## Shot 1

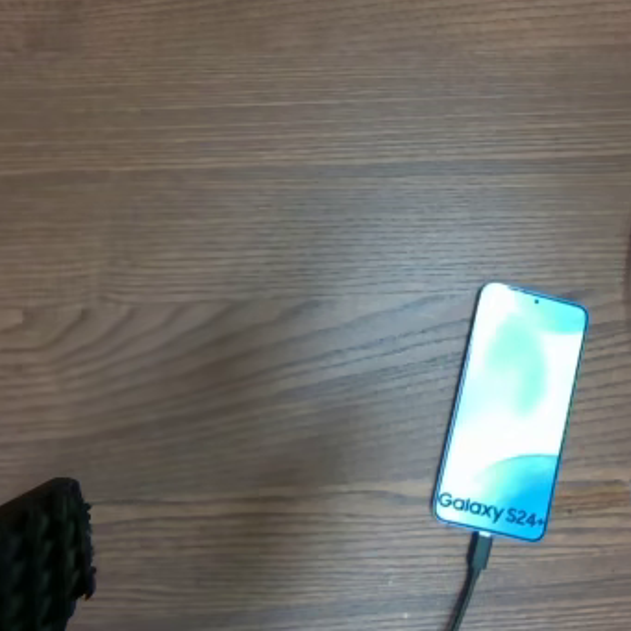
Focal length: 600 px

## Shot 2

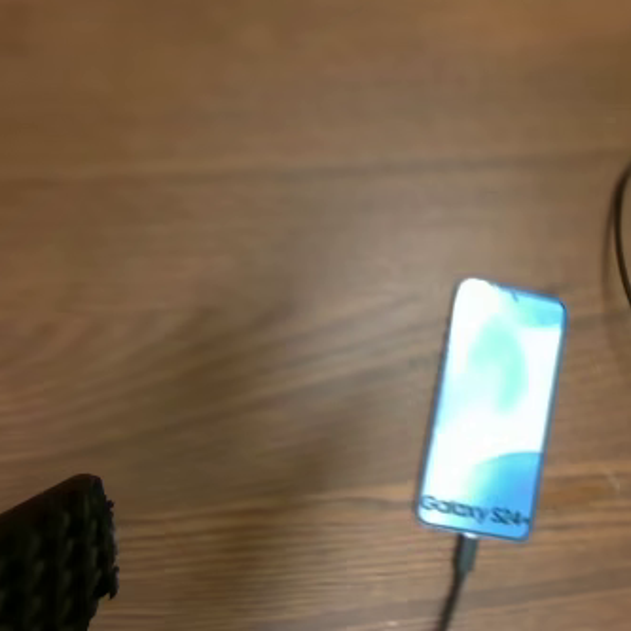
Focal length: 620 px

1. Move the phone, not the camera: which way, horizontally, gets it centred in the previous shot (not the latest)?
left
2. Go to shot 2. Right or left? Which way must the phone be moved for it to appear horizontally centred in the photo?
left
